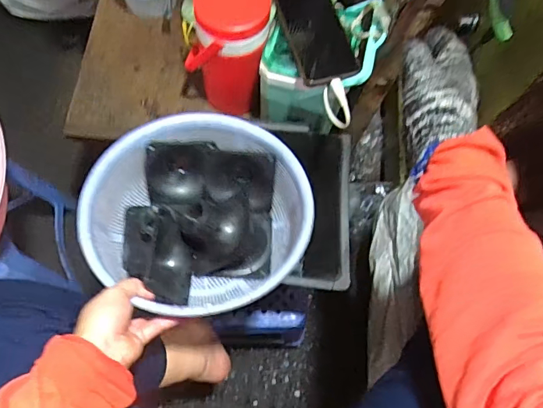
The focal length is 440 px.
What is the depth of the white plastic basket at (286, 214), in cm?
54.3
